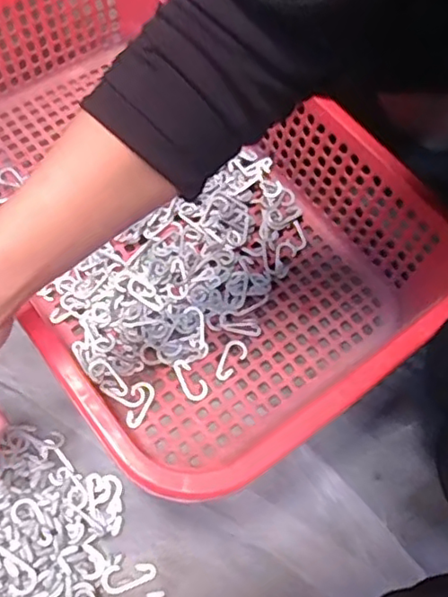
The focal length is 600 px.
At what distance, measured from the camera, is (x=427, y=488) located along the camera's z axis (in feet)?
1.519

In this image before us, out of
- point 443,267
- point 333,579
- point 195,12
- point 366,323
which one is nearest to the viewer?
point 195,12

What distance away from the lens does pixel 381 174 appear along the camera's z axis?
1.585ft

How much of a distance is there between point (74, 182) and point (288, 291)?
260 millimetres

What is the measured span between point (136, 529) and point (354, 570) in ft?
0.502

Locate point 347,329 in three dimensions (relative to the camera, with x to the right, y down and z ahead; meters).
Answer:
(0.105, 0.027, 0.515)

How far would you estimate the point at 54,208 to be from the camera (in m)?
0.305

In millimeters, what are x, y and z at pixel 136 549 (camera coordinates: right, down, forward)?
(-62, 178, 420)

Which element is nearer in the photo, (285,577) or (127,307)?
(285,577)

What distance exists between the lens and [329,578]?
1.339 feet

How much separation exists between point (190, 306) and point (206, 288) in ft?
0.074

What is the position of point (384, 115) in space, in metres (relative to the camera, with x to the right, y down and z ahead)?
(0.137, -0.157, 0.522)

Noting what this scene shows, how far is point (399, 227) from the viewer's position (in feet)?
1.623

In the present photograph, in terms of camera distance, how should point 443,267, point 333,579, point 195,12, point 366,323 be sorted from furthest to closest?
1. point 366,323
2. point 443,267
3. point 333,579
4. point 195,12

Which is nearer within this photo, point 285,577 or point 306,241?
point 285,577

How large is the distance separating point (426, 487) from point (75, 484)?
26.4 centimetres

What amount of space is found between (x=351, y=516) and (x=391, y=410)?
0.327 ft

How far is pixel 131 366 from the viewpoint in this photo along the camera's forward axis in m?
0.478

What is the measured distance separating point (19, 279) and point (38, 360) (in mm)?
176

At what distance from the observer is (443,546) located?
1.469ft

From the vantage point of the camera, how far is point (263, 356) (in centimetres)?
49.6

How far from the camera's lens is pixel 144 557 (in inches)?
16.50

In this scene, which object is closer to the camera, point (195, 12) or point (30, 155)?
point (195, 12)
